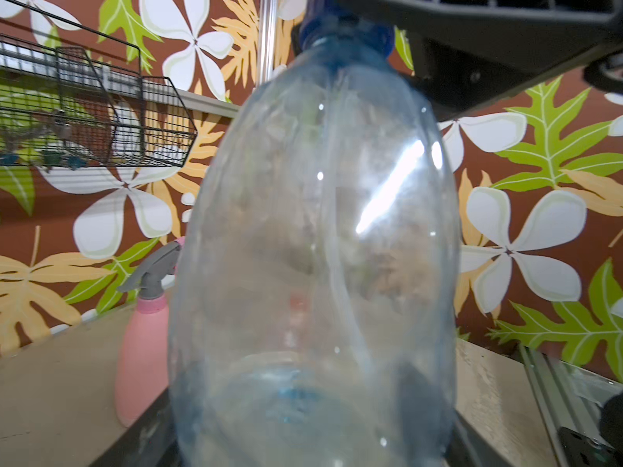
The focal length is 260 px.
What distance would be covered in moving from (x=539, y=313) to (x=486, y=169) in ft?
0.986

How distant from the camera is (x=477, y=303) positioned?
24.02 inches

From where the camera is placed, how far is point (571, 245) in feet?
1.672

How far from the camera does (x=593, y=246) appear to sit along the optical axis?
0.496 meters

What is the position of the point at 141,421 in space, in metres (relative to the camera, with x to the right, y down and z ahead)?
(-0.041, 0.043, 0.062)

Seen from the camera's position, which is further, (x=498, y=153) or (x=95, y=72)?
(x=498, y=153)

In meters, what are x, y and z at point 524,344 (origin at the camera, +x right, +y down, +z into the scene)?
(0.459, 0.225, 0.585)

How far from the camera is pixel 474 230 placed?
57.9 centimetres

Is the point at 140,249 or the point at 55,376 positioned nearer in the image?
the point at 55,376

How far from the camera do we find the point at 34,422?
0.295m

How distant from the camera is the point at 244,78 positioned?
68.0 cm

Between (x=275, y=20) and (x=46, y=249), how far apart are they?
71.2cm

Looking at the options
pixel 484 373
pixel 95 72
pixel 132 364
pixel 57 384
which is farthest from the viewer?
pixel 484 373

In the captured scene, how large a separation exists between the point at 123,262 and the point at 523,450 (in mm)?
726

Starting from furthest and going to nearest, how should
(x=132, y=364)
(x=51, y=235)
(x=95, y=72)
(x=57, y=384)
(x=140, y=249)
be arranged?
(x=140, y=249) > (x=51, y=235) > (x=95, y=72) > (x=57, y=384) > (x=132, y=364)

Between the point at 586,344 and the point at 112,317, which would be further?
the point at 586,344

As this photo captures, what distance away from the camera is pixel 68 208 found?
0.419 m

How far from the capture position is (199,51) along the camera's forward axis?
551 mm

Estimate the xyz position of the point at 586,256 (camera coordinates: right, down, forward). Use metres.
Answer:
(0.507, 0.040, 0.504)

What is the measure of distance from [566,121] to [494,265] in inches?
10.80

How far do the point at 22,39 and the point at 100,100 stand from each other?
10.7 cm

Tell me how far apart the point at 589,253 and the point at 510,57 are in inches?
24.33

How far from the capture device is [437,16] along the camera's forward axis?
0.260 feet
